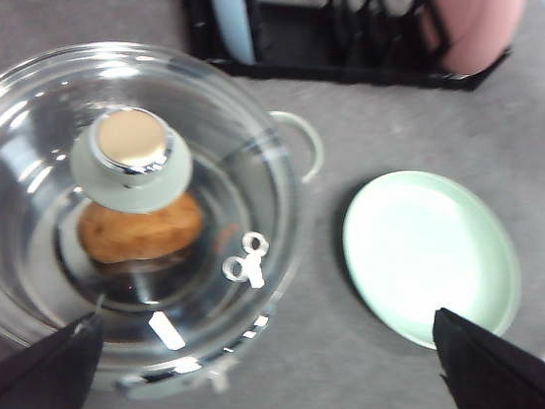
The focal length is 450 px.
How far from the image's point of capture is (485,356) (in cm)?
9.2

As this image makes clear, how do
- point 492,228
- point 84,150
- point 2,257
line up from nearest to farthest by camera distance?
point 84,150, point 2,257, point 492,228

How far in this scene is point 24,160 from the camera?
13.46 inches

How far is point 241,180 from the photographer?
16.24 inches

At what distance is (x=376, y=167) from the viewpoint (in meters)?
0.55

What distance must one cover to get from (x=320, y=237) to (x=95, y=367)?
397mm

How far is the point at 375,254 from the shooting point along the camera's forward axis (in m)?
0.49

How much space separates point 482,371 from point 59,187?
0.37 metres

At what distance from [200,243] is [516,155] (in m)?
0.46

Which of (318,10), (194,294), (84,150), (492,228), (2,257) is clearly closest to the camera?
(84,150)

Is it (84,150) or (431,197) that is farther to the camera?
(431,197)

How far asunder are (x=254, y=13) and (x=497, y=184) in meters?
0.38

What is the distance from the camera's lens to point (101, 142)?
10.12 inches

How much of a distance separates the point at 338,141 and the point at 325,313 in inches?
8.49

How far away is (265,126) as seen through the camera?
0.36m

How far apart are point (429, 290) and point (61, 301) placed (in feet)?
1.19

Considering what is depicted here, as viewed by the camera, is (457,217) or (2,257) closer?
(2,257)

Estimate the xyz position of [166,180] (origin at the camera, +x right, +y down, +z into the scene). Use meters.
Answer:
(-0.066, -0.015, 0.279)

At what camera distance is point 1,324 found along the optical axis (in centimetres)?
25.4

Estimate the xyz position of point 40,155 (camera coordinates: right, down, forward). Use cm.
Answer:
(-18.1, -3.8, 35.4)

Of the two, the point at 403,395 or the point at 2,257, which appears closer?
the point at 2,257

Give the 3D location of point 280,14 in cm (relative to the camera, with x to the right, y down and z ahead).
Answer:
(1.1, -25.6, 61.0)

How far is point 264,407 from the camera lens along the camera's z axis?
0.40 metres
